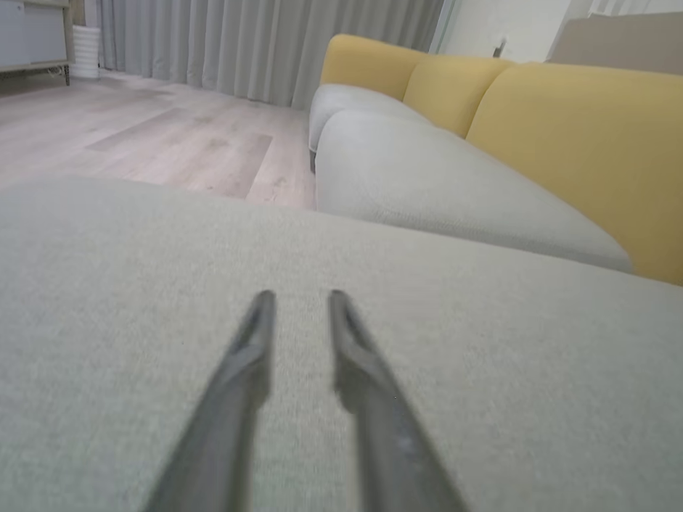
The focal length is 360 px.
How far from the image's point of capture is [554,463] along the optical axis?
0.19 metres

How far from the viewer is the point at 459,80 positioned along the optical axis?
5.854 feet

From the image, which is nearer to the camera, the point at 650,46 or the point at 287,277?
the point at 287,277

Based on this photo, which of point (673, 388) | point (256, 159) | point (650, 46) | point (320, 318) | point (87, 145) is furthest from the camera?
point (256, 159)

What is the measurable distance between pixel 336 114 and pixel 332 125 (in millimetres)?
138

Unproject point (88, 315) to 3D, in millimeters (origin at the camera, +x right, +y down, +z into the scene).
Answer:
(-150, 35, 192)

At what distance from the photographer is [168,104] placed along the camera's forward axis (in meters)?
2.42

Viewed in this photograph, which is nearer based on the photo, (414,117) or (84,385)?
(84,385)

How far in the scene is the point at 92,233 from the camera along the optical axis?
268 mm

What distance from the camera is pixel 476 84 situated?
1.62 metres

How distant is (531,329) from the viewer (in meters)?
0.29

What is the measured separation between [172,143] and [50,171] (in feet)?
2.10

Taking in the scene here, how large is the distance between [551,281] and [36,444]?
43.3 cm

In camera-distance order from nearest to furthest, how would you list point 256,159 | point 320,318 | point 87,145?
point 320,318, point 87,145, point 256,159

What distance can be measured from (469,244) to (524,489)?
0.987 feet

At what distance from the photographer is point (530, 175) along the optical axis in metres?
1.15

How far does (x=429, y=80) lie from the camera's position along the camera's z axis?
7.153 ft

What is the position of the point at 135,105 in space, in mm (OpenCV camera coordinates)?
(-1318, -972, 2166)

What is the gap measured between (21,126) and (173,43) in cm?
212.3

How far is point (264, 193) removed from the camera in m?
1.40

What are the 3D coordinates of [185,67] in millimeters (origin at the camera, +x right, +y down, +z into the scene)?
(-1432, -1746, 3176)

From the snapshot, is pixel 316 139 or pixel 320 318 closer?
pixel 320 318

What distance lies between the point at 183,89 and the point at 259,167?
1.95 m
